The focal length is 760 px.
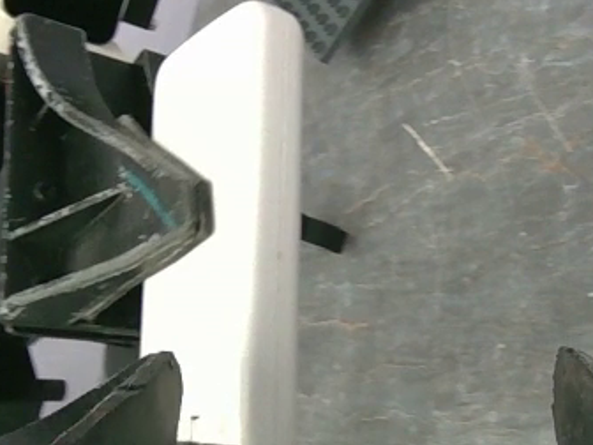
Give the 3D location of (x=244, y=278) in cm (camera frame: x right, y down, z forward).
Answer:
(-1.1, 1.3, 17.2)

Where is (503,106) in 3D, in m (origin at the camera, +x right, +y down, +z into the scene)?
(0.139, -0.077, 0.503)

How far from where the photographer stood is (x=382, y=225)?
0.553 m

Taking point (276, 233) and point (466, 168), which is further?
point (466, 168)

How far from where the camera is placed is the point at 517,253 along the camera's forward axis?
0.460 metres

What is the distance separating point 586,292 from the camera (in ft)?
1.370

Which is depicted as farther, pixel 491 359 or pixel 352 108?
pixel 352 108

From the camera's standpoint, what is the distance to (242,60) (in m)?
0.185

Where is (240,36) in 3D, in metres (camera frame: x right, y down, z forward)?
(-0.013, -0.044, 0.187)

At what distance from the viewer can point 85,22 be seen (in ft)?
0.980

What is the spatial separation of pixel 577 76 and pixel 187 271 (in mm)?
356

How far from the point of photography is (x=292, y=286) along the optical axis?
17.5 cm

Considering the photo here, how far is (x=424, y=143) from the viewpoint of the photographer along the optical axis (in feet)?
1.790

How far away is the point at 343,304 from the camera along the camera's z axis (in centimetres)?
55.7

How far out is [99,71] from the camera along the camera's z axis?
0.902ft

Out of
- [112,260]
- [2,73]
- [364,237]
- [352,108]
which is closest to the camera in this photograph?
[112,260]

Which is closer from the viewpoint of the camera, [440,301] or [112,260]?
[112,260]

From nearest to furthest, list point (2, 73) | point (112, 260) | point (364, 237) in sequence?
point (112, 260)
point (2, 73)
point (364, 237)

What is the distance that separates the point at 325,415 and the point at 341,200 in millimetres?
165

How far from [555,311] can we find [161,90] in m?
0.295

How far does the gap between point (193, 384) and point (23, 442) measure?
8.4cm

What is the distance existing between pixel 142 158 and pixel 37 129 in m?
0.060

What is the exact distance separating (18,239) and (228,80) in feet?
0.284
